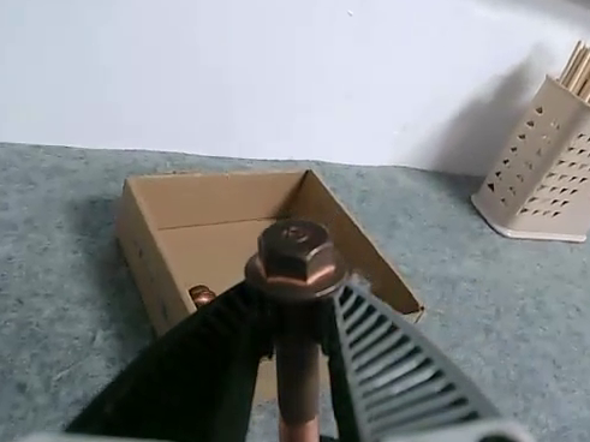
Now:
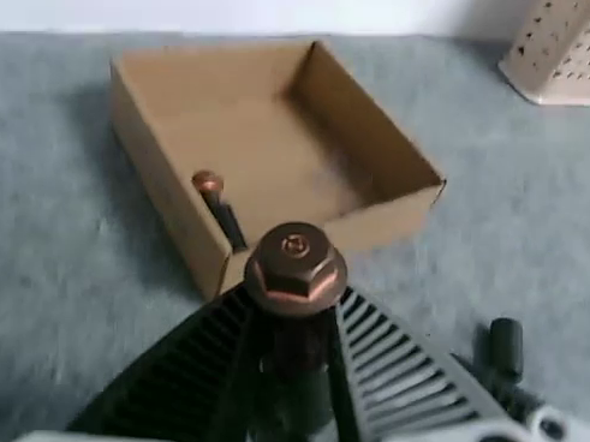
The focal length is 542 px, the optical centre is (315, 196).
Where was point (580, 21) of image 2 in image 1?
[543, 165]
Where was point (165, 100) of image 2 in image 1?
[167, 216]
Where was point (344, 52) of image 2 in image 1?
[332, 179]
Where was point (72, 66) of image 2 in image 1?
[83, 180]
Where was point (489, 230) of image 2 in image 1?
[464, 356]
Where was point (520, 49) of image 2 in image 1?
[490, 186]
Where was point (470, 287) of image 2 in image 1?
hidden
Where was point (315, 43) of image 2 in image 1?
[307, 172]
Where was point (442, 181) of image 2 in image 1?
[420, 308]
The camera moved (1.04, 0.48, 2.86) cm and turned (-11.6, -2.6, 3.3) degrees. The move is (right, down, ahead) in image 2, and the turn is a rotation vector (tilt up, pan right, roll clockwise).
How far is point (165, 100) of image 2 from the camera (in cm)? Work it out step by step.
In image 1: (167, 216)
Lens distortion: small
With the camera's turn undone = (167, 216) rotated by (11.6, 2.6, -3.3) degrees = (190, 114)
Disparity in x = 190 - 165 = 25 px
Pixels from centre = 190 - 315 = -125 px
Depth = (focal length * move right - pixels from centre * move ahead) / disparity = (542 * 1.04 - (-125) * 2.86) / 25 = (563.68 - (-357.5)) / 25 = 921.18 / 25 = 36.8 cm
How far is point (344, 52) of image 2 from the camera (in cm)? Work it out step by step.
In image 1: (332, 179)
Lens distortion: small
With the camera's turn undone = (332, 179) rotated by (11.6, 2.6, -3.3) degrees = (353, 65)
Disparity in y = 65 - 52 = 13 px
Pixels from centre = 65 - 196 = -131 px
Depth = (focal length * move down - pixels from centre * move ahead) / disparity = (542 * 0.48 - (-131) * 2.86) / 13 = (260.16 - (-374.66)) / 13 = 634.82 / 13 = 48.8 cm
